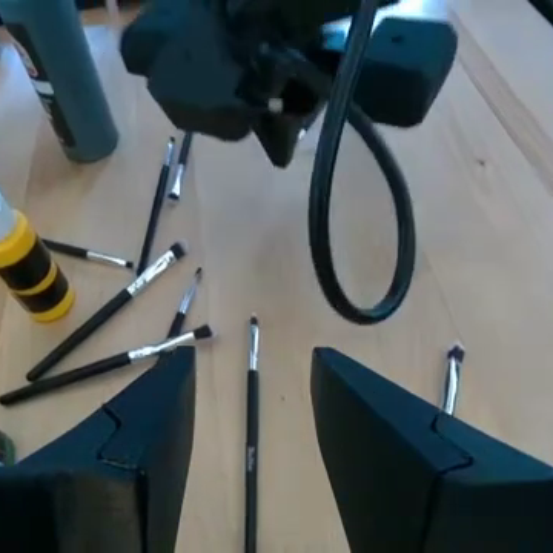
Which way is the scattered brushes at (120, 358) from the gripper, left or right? left
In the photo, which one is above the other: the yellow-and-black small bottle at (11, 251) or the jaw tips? the yellow-and-black small bottle at (11, 251)
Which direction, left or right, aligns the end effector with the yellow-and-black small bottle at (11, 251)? left
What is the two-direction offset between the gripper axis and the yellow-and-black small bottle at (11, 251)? left: 11.8 centimetres, down: 2.2 centimetres
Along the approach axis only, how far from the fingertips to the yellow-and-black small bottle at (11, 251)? 16.6 centimetres
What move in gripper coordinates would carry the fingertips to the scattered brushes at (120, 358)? left: 6.1 centimetres, down: 8.8 centimetres, forward: 16.5 centimetres
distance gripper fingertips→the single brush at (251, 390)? 17.2 centimetres
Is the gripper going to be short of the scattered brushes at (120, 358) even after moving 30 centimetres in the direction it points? no
